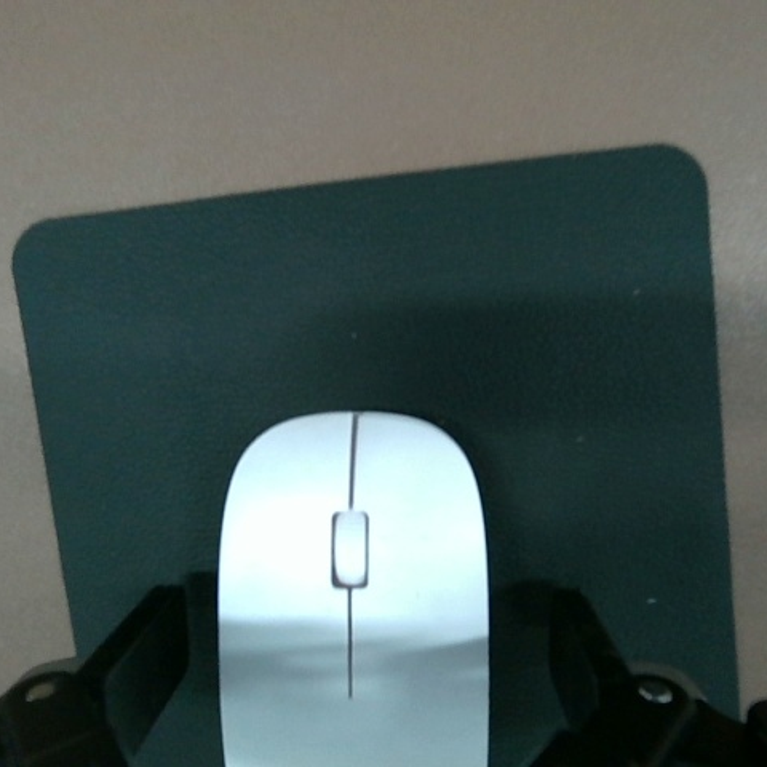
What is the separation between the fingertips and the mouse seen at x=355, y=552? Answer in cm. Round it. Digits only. 5
